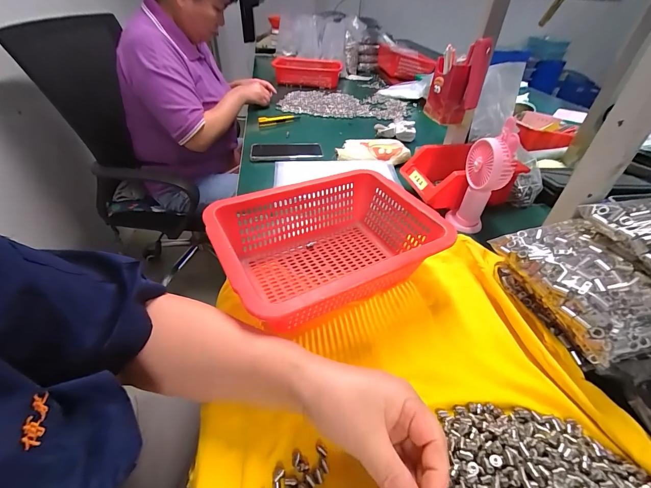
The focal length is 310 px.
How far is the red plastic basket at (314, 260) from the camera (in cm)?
39.4
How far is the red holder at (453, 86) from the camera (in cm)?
54.9
